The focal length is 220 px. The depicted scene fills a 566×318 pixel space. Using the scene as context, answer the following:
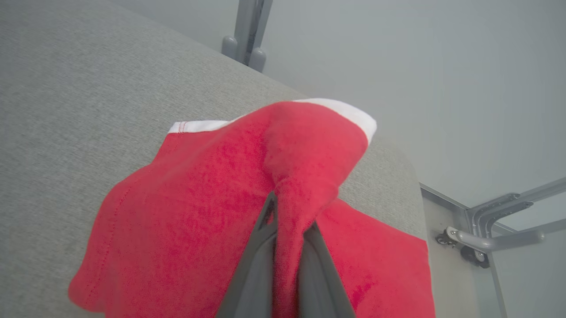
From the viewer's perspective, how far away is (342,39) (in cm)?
47.1

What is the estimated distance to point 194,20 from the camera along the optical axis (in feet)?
1.654

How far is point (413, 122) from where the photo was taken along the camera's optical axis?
0.571 m

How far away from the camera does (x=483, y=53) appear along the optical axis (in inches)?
16.51

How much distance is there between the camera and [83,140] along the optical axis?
7.35 inches

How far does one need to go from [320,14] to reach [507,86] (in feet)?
1.430

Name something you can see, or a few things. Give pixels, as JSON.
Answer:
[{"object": "garment", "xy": [199, 198]}]

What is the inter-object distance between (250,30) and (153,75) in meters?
0.343

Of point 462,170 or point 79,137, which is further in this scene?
point 462,170

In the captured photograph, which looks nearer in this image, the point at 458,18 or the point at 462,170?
the point at 458,18

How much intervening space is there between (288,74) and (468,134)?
1.638 ft

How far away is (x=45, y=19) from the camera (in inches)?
9.85

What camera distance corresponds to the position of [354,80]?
0.530 meters

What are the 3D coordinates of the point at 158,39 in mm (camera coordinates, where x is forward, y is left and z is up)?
(300, 175, 193)

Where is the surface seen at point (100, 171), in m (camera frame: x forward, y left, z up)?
(0.179, 0.153, 0.004)

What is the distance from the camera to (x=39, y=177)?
160mm

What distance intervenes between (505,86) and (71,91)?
748mm

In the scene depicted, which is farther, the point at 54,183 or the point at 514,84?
the point at 514,84
